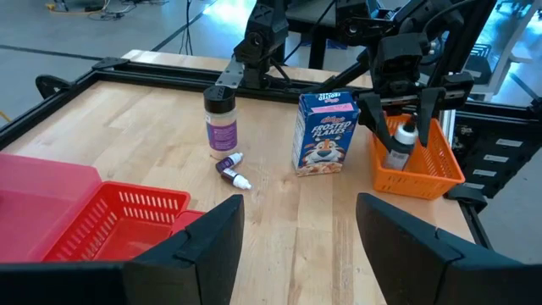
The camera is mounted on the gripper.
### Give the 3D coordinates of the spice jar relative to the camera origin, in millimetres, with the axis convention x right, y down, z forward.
(-76, -85, 386)

